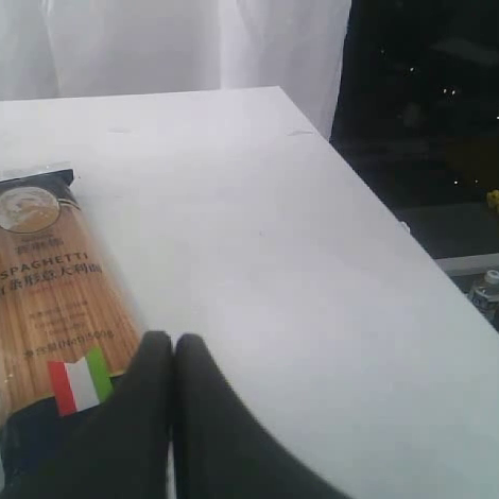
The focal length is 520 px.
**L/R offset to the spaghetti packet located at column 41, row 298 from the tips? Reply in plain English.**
That's 8.1 centimeters to the left.

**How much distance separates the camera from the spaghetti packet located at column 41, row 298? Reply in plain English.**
33.4 centimeters.

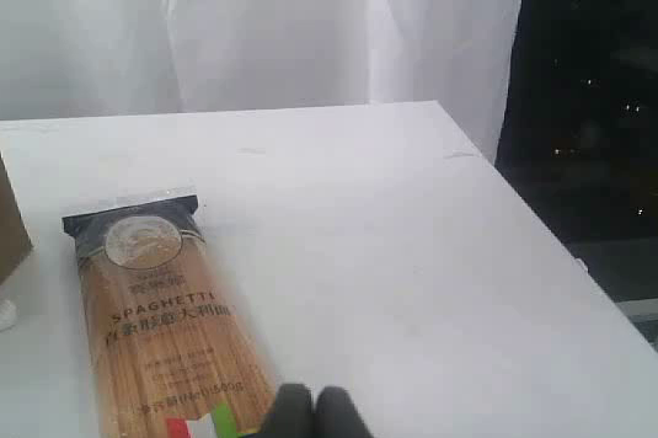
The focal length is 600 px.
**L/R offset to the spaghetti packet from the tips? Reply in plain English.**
That's 8.3 centimeters to the left.

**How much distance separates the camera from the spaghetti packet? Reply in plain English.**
34.2 centimeters.

